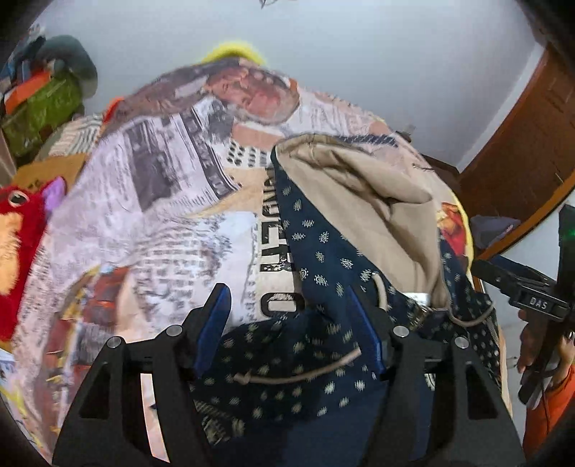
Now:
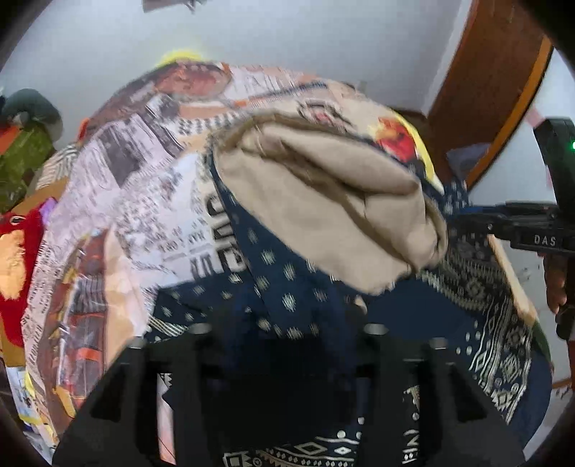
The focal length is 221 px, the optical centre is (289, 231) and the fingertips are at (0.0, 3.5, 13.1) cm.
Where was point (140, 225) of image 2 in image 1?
[167, 292]
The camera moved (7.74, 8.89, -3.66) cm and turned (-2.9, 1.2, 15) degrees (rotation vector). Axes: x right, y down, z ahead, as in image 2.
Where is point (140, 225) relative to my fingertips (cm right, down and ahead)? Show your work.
In image 1: (167, 292)
Lens distortion: too large to triangulate
Depth ≈ 22.9 cm
Right of the camera ≈ -18.4 cm
Down from the camera ≈ -0.7 cm
From the fingertips = (right, down, depth) − fingertips = (-18.4, -0.7, 22.9) − (0.0, 3.5, 13.1) = (-18.4, -4.2, 9.8) cm
Between the fingers? no
